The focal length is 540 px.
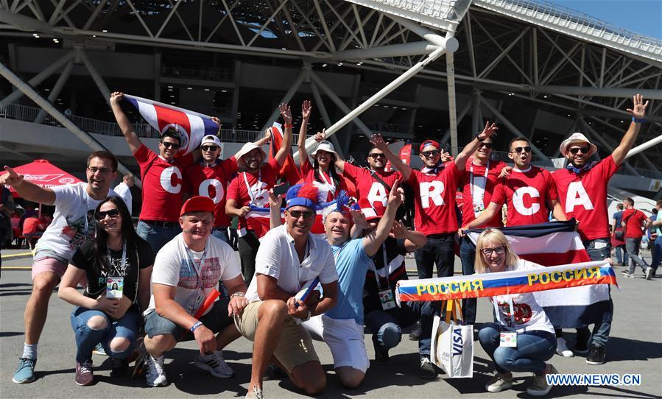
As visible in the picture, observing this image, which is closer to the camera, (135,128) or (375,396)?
(375,396)

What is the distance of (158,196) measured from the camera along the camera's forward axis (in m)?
5.93

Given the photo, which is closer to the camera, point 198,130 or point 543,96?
point 198,130

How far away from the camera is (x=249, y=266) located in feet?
22.2

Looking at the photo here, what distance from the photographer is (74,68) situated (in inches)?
1395

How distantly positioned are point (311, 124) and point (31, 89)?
22166mm

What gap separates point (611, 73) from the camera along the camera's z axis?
124 feet

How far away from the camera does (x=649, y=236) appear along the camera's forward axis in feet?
69.3

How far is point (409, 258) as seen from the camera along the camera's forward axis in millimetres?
16484

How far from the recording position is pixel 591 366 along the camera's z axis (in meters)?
5.13

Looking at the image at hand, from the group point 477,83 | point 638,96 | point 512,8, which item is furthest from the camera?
point 477,83

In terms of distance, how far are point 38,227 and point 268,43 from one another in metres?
26.0

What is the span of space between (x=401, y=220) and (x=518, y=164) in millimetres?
1754

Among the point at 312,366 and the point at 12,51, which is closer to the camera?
the point at 312,366

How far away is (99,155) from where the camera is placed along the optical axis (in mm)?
4863

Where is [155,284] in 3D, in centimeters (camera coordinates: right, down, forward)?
(-139, 67, 423)

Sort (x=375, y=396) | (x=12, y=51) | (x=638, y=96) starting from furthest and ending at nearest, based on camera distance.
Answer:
(x=12, y=51) → (x=638, y=96) → (x=375, y=396)

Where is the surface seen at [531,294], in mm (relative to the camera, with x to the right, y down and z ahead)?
(1702, 804, 4551)

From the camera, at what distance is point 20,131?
1125 inches

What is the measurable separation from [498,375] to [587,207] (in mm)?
2505

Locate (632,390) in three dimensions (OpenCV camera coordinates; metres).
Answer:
(2.44, 1.54, 4.33)

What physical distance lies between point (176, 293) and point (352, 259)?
1.55 meters

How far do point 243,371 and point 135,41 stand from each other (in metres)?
30.1
